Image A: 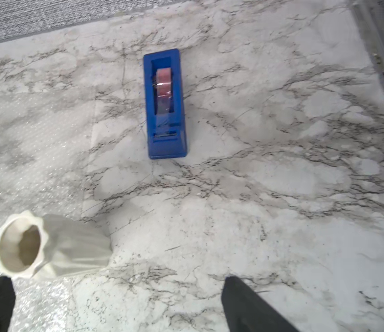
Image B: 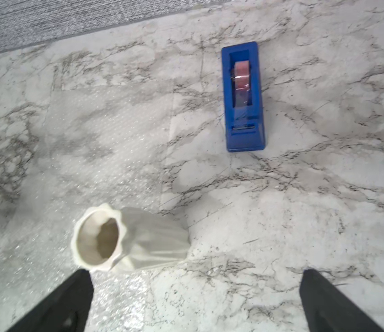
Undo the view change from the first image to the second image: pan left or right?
Right.
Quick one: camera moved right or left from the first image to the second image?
Left.
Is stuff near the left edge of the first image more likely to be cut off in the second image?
No.
